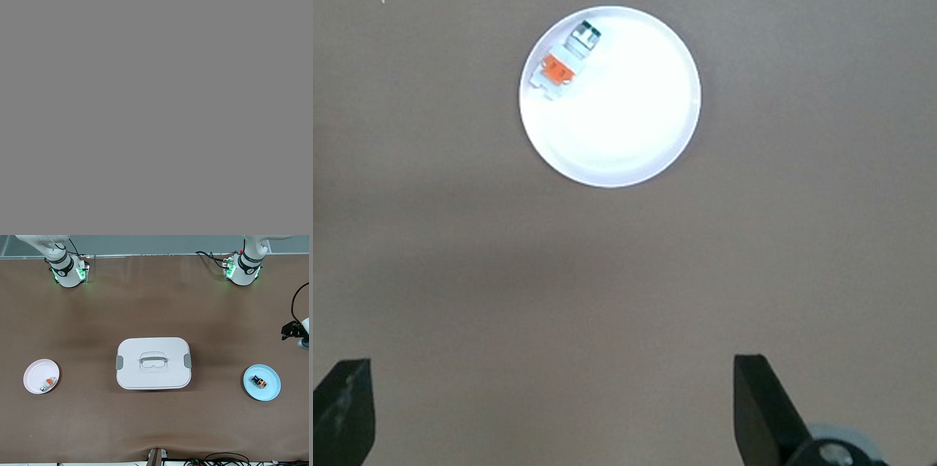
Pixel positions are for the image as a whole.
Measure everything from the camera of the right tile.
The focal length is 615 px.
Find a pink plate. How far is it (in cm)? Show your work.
Pixel: (636, 128)
Endpoints: (517, 97), (700, 97)
Size in the image = 700 - 517 = 183 px
Physical size ≈ 18.7 cm
Depth = focal length × physical size / size in the image = 615 × 18.7 / 183 = 62.8 cm
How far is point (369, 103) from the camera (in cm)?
65.0
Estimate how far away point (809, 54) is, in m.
0.633
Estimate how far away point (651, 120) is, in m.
0.638
